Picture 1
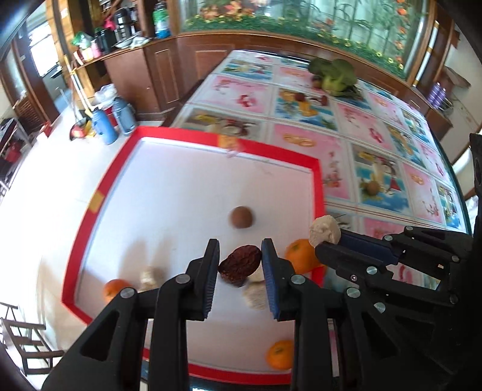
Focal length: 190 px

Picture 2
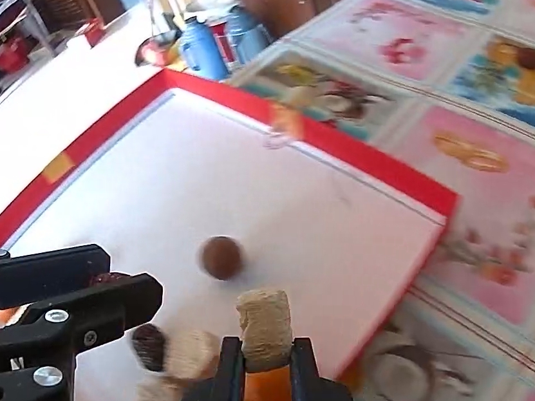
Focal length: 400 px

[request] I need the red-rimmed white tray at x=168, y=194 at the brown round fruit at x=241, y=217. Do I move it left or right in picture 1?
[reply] Right
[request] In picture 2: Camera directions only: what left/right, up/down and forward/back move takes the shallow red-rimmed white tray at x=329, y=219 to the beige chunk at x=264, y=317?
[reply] 3.6 centimeters to the left; 3.6 centimeters down; 10.8 centimeters back
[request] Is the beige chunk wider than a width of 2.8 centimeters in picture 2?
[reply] No
